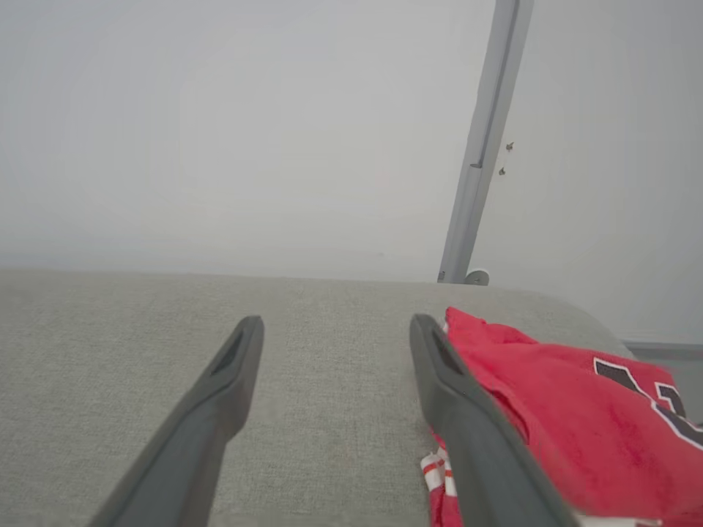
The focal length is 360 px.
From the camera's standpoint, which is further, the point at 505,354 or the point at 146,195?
the point at 146,195

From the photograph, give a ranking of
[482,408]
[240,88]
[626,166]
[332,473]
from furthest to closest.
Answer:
[626,166] > [240,88] > [332,473] > [482,408]

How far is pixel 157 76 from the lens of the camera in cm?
45.6

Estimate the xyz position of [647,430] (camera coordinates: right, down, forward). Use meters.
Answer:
(0.188, 0.106, 0.236)

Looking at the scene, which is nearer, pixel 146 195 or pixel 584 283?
pixel 146 195

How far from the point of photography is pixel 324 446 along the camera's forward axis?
24.5 cm

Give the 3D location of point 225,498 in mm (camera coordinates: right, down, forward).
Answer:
(-75, 141, 211)

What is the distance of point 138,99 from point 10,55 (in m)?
0.166

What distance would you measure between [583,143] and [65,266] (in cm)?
88.0

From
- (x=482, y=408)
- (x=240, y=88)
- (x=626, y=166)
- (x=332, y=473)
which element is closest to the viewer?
(x=482, y=408)

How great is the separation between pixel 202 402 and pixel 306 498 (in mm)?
188

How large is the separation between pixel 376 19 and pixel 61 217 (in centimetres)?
54.7

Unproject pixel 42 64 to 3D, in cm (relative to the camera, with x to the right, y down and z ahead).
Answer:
(-40.4, -26.2, 43.1)

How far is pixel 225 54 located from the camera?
0.453 metres

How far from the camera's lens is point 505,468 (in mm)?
65

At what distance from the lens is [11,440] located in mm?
223

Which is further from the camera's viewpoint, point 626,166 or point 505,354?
point 626,166

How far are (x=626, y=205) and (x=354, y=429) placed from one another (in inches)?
26.51

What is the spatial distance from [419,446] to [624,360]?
197 millimetres

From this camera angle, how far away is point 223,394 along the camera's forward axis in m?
0.071

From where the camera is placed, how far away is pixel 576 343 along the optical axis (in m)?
0.383

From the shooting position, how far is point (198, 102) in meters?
0.478

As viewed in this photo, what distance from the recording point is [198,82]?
46.5 cm
